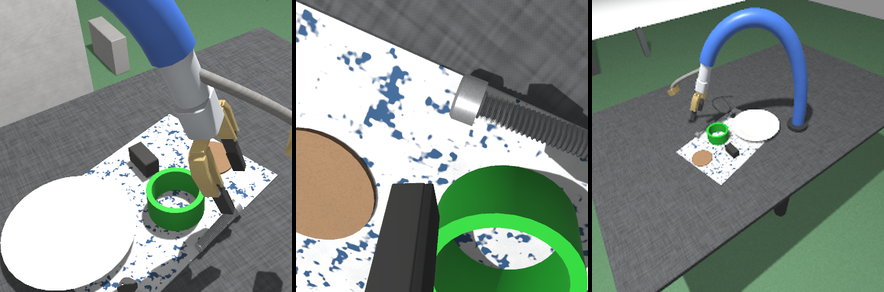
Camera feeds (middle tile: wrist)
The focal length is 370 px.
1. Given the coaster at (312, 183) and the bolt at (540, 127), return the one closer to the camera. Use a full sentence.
Between the coaster at (312, 183) and the bolt at (540, 127), the lens is nearest to the bolt.
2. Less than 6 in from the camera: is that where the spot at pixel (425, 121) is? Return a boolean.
false
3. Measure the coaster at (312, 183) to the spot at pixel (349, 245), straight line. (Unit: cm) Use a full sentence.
Measured in 3D, the distance from the coaster at (312, 183) to the spot at pixel (349, 245) is 5.7 cm.
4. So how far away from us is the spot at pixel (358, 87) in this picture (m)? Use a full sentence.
The distance between the lens and the spot at pixel (358, 87) is 0.222 m.
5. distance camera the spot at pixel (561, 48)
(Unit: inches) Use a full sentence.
Relative to the camera, the spot at pixel (561, 48) sits at a depth of 7.4 in.
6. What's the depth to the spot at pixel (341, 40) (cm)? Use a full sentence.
The estimated depth of the spot at pixel (341, 40) from the camera is 21.1 cm.
